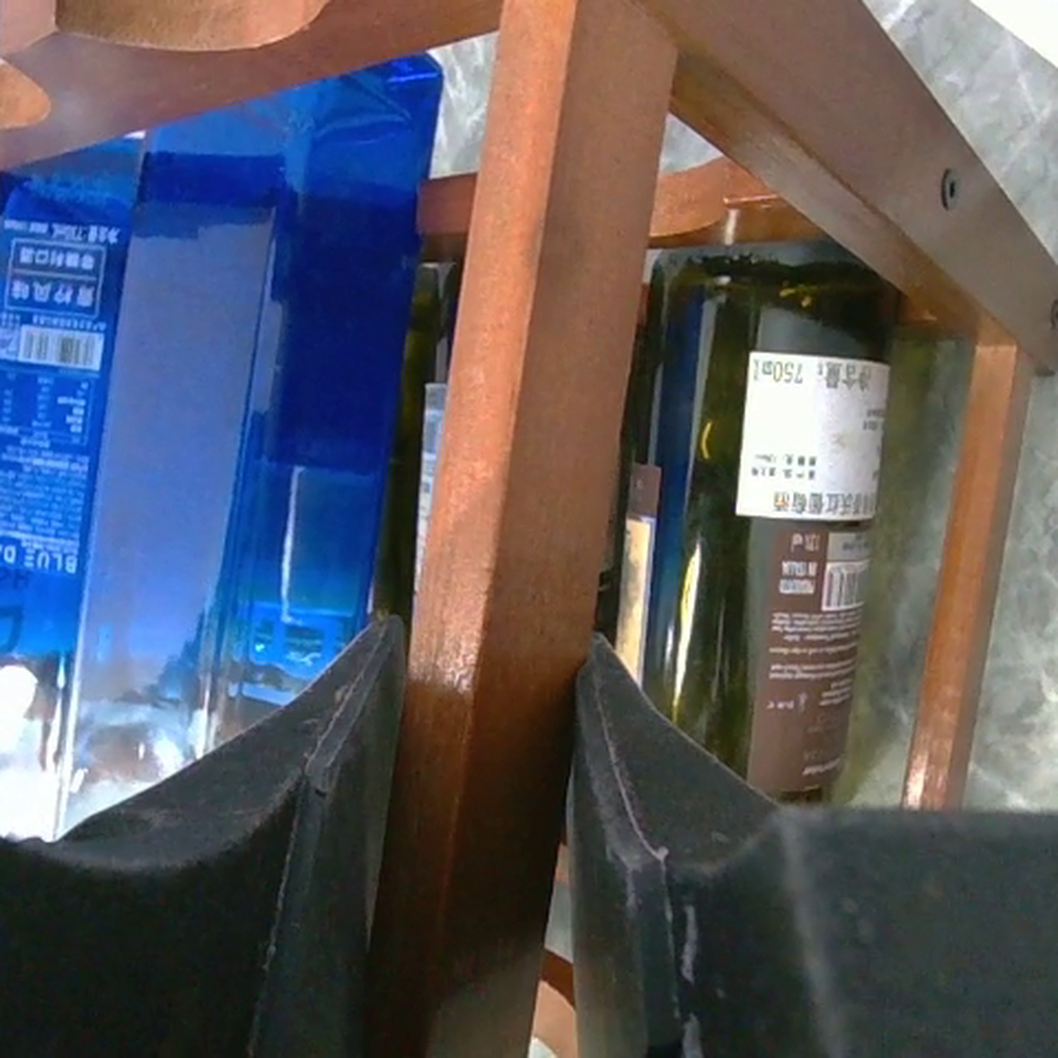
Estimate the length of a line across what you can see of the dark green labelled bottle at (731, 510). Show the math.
Physical size ≈ 5.9 cm
Endpoints: (655, 502), (867, 527)
Size in the image = sqrt((867 - 655)^2 + (527 - 502)^2) = 213 px
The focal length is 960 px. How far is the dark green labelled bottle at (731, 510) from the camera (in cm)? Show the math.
Depth = focal length * physical size / size in the image = 960 * 5.9 / 213 = 26.6 cm
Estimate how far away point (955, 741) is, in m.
0.284
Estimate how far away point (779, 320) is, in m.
0.251
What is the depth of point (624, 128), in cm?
11.6
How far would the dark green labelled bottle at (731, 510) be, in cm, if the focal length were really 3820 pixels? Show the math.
Depth = focal length * physical size / size in the image = 3820 * 5.9 / 213 = 105.8 cm
